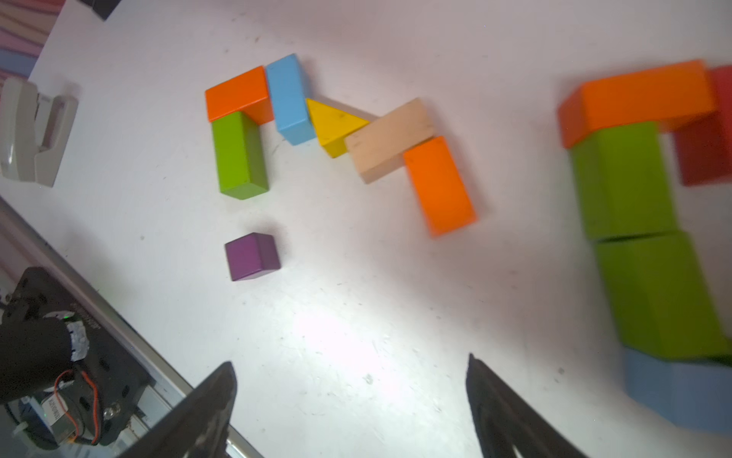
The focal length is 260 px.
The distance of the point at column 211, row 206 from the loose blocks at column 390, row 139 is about 181 millimeters.
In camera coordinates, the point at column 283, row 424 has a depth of 213 millimeters.
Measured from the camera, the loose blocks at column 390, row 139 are 186 millimeters away.
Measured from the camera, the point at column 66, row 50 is 324 millimeters away.
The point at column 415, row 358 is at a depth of 195 millimeters.
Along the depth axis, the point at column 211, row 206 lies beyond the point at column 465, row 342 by 62 millimeters.
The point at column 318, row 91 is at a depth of 236 millimeters.
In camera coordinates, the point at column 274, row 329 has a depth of 223 millimeters.
